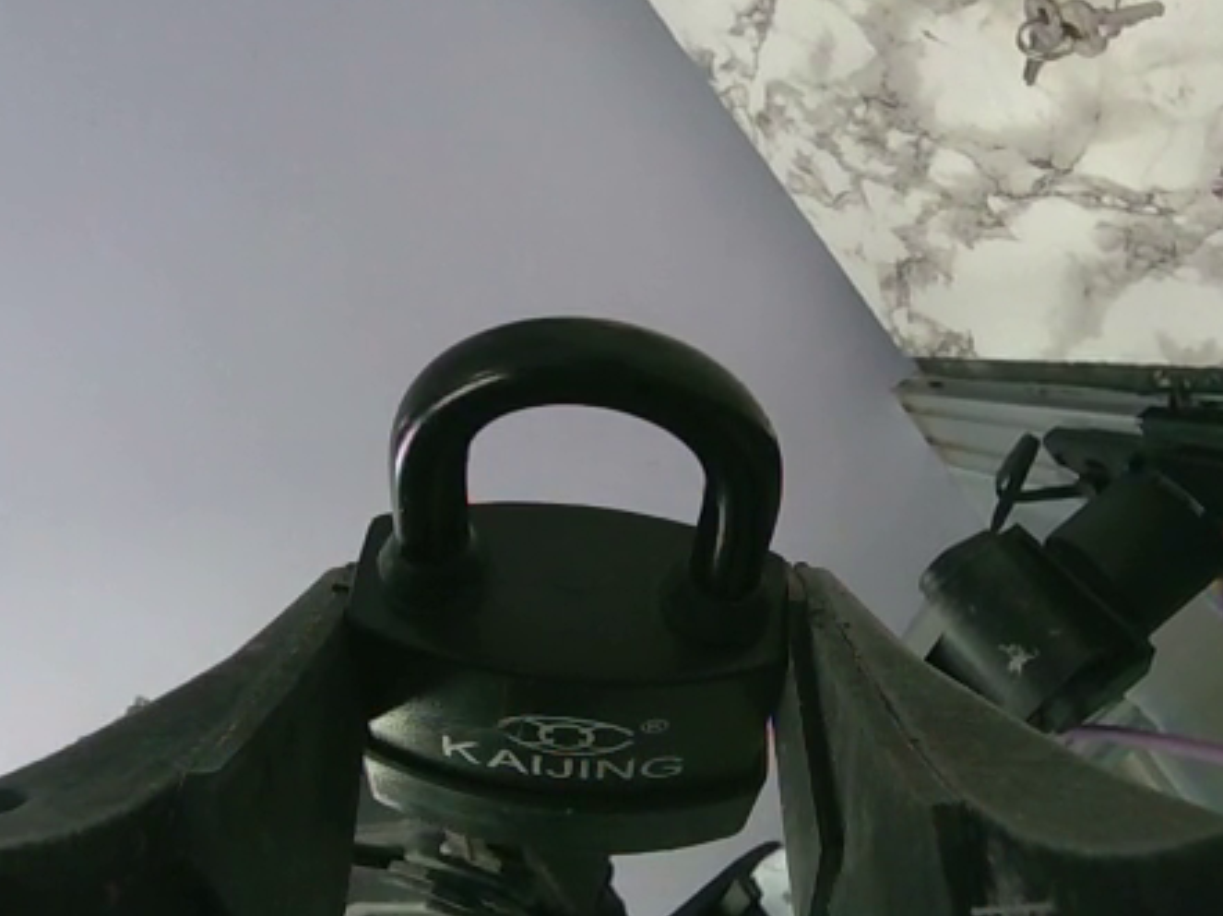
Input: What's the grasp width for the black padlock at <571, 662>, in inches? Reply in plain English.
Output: Edge to edge, the black padlock at <571, 662> spans 2.1 inches.
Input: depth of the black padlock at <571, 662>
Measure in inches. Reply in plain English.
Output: The distance between the lens and the black padlock at <571, 662> is 4.8 inches.
